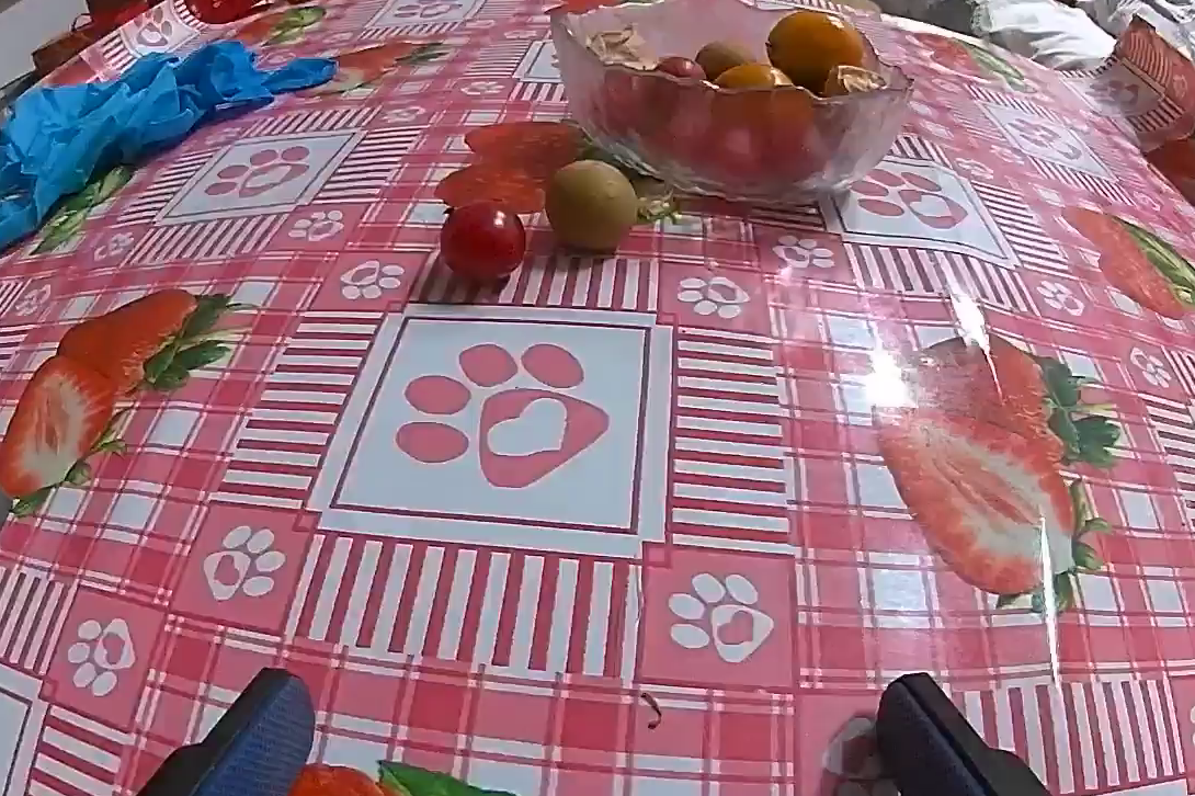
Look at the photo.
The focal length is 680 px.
### Let's figure out how wide the brown round fruit seen at (594, 205) is. Give it in millimetres.
roughly 26 millimetres

### please estimate depth for the small red tomato seen at (478, 239)
Give it in millimetres.
roughly 167 millimetres

### camera to the brown round fruit seen at (594, 205) distance pls
Give it in millimetres.
roughly 174 millimetres

